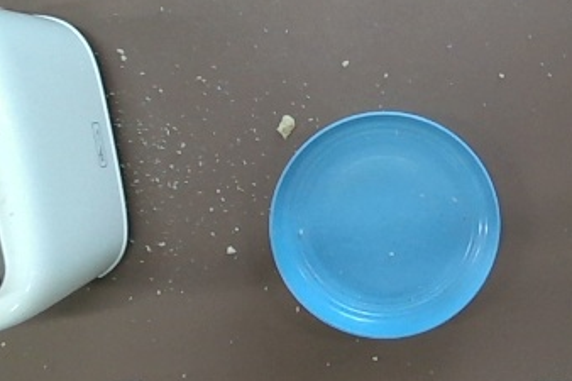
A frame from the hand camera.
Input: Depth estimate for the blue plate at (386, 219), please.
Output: About 580 millimeters
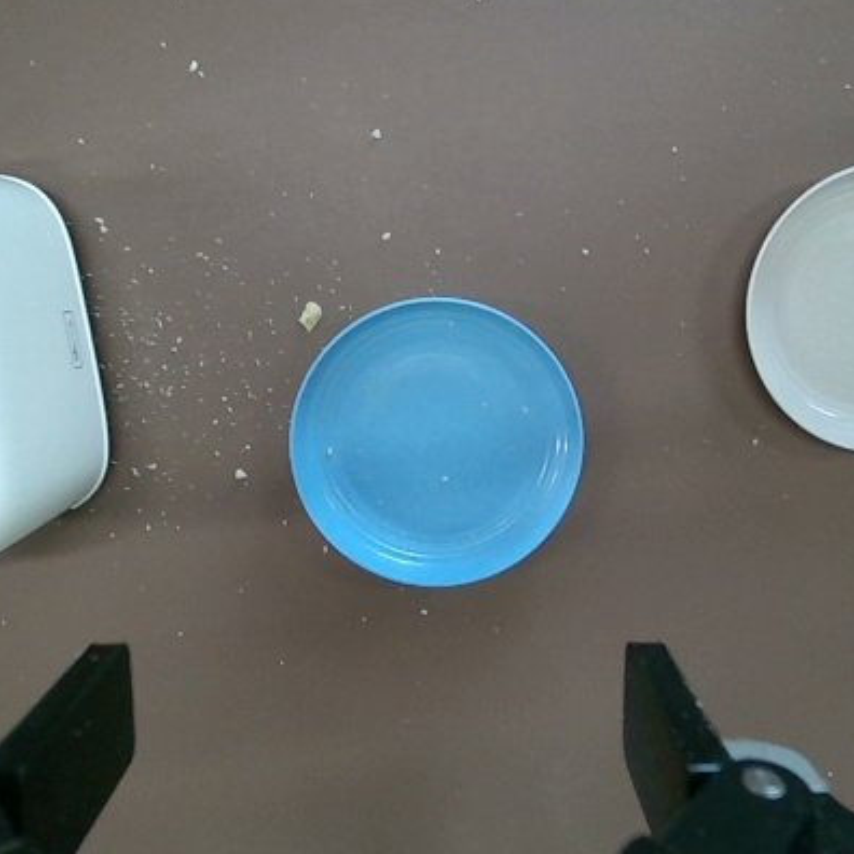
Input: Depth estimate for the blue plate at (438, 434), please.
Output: About 580 millimeters
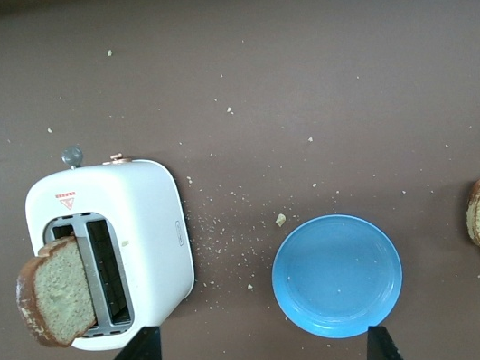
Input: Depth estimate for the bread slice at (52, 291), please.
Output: About 361 millimeters
